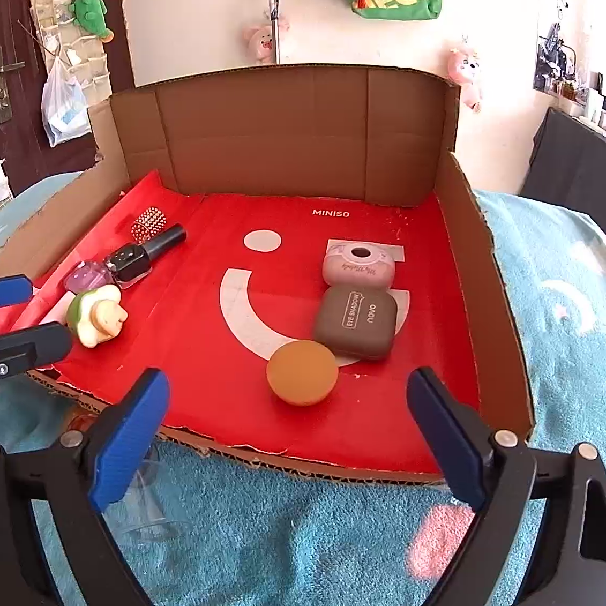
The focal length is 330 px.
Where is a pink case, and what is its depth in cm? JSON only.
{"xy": [356, 263], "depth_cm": 21.5}
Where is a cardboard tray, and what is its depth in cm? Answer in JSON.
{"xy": [371, 135], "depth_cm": 26.7}
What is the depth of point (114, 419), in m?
0.076
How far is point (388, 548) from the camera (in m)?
0.108
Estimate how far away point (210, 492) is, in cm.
13.6
